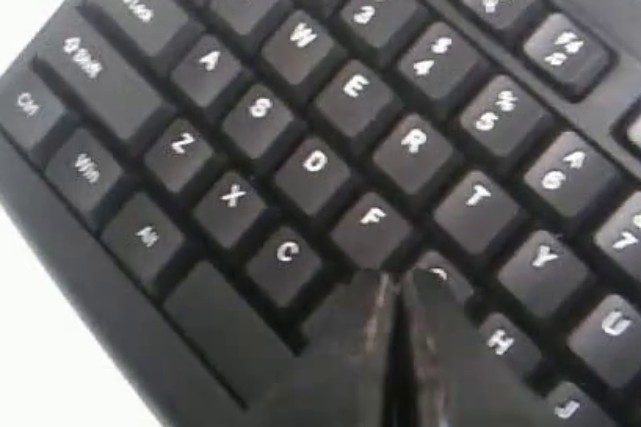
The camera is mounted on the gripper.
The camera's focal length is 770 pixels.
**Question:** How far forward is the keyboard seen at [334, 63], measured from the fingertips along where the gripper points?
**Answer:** 0.078 m.

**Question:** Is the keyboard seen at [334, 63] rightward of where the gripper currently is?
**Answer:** No.

